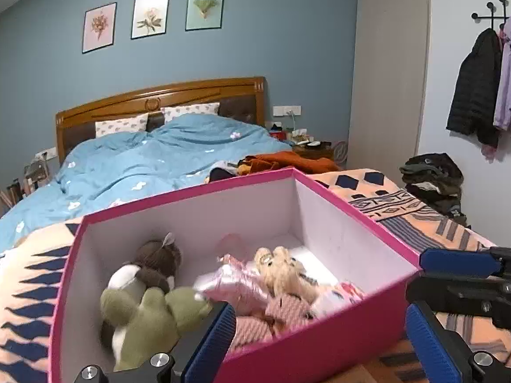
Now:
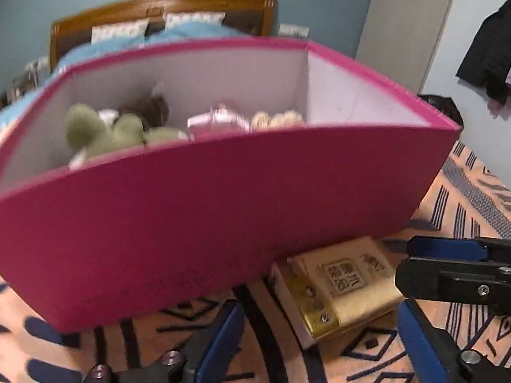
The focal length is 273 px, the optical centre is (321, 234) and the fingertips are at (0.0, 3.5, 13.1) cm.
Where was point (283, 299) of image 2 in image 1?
out of view
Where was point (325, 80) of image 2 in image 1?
[314, 208]
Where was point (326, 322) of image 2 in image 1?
out of view
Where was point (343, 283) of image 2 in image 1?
out of view
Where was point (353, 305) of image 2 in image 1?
out of view
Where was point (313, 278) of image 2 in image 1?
out of view
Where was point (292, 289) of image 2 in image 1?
out of view
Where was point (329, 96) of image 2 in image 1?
[320, 223]
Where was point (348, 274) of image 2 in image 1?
out of view
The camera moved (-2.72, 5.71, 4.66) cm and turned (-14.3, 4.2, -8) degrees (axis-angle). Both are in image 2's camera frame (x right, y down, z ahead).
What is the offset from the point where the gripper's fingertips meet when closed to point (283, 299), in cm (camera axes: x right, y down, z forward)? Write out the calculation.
Same point in image 1: out of view, so can't triangulate
Depth by eye ≈ 15.2 cm
Right of the camera ≈ -2.2 cm
Down from the camera ≈ 3.8 cm
From the fingertips = (right, down, depth) - fingertips = (-2.2, 3.8, 15.2) - (0.0, 3.5, 13.1) = (-2.2, 0.3, 2.1) cm
Between the fingers? no
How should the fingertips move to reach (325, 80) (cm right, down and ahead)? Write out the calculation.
Same point in image 1: (314, 208)
Lens distortion: too large to triangulate
Depth by eye ≈ 27.4 cm
Right of the camera ≈ 0.4 cm
Down from the camera ≈ -17.5 cm
From the fingertips = (right, down, depth) - fingertips = (0.4, -17.5, 27.4) - (0.0, 3.5, 13.1) = (0.4, -21.0, 14.3) cm
Between the fingers? no
